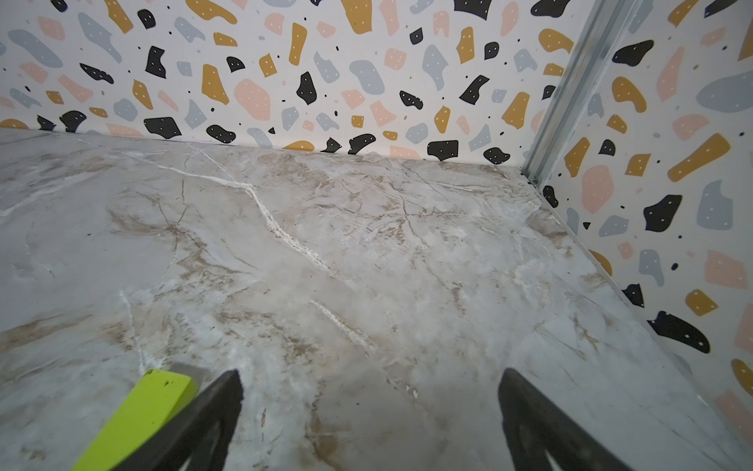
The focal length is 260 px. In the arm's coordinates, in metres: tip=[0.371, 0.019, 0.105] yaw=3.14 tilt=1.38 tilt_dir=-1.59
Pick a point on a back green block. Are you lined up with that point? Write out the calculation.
Back green block: pixel (150, 411)
Spot straight below the gripper: (360, 465)
Offset right in the picture ≈ -0.123 m
Offset up in the picture ≈ 0.017 m
Picture right, in the arm's axes = (cos(yaw), sin(yaw)) = (cos(3.14), sin(3.14)) = (-1.000, 0.002)
Picture up, in the arm's axes = (-sin(yaw), cos(yaw)) = (-0.002, -1.000)
Move = offset right × picture right + offset up × picture up = -0.123 × (-1.000, 0.002) + 0.017 × (-0.002, -1.000) = (0.123, -0.017) m
Target = tip + move = (0.371, 0.019) + (0.123, -0.017) = (0.494, 0.002) m
Distance to move = √(0.123² + (-0.017)²) = 0.124 m
Lined up (within 0.02 m)? 0.124 ≥ 0.02, so no
